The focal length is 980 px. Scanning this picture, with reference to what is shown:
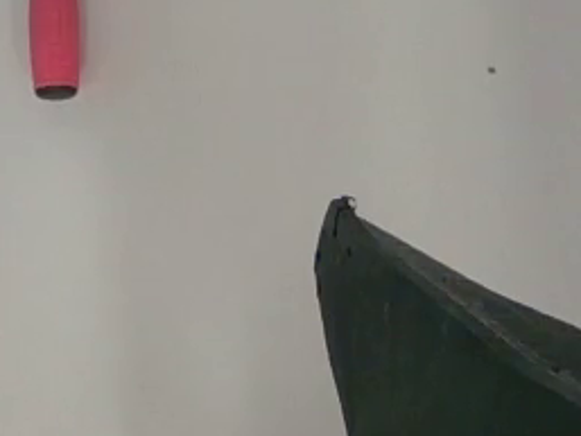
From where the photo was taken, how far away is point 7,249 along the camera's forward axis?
16.25 inches

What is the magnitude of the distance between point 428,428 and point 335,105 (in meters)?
0.312

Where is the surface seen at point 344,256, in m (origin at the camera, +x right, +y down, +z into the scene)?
(0.007, 0.005, 0.144)

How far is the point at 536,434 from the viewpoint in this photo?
9.2cm

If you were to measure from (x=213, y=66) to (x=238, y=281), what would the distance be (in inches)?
3.59

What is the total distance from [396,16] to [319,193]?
80mm

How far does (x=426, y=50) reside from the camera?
1.384 feet

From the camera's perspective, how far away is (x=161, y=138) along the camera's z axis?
0.417 m

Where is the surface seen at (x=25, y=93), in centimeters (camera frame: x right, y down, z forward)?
(-11.5, -5.4, 41.5)

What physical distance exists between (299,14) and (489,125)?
0.088 meters

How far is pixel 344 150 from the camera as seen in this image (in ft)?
1.377

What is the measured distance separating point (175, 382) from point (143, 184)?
0.084 meters

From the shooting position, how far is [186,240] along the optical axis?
0.416m

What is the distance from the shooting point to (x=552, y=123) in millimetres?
423

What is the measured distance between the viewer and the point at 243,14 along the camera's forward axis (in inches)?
16.50

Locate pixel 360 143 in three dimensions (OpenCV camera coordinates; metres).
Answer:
(0.027, -0.031, 0.420)

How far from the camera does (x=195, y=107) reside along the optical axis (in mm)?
418
